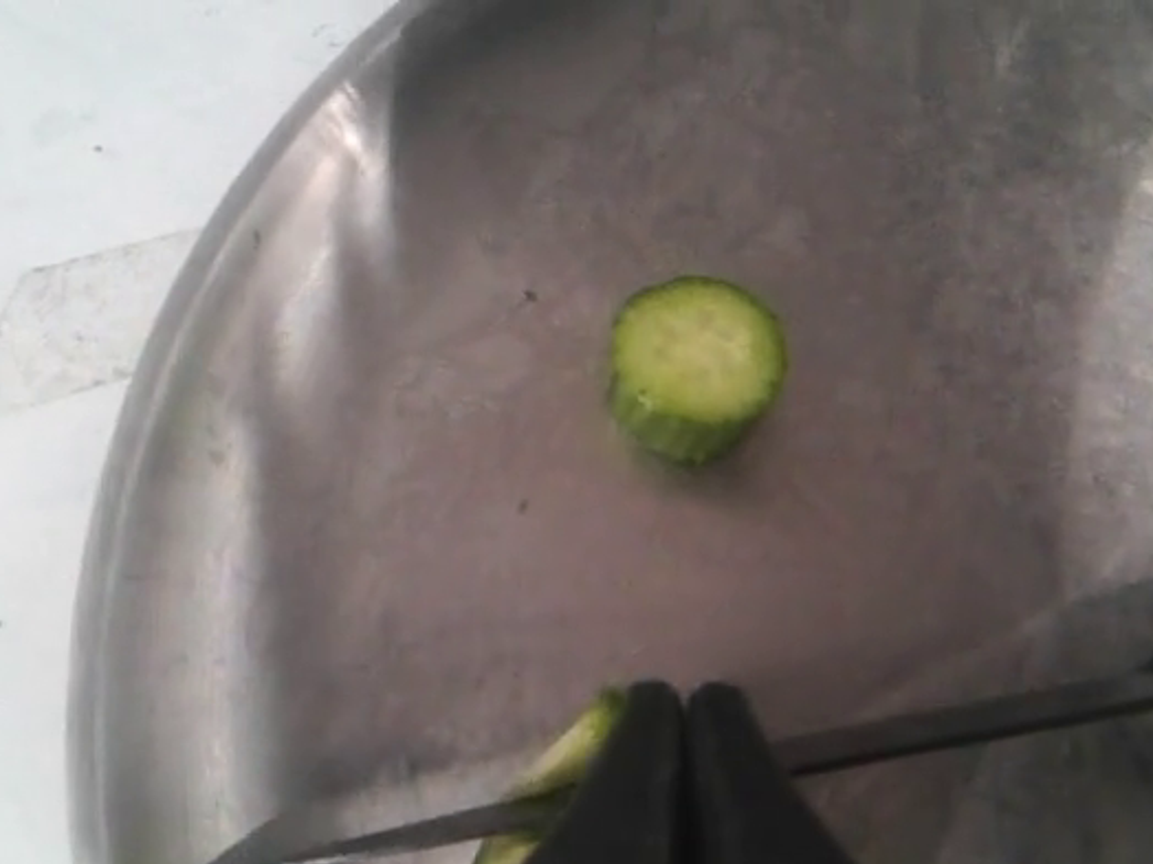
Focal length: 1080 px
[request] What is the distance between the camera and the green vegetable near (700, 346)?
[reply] Around 147 millimetres.
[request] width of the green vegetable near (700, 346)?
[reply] 24 millimetres wide.
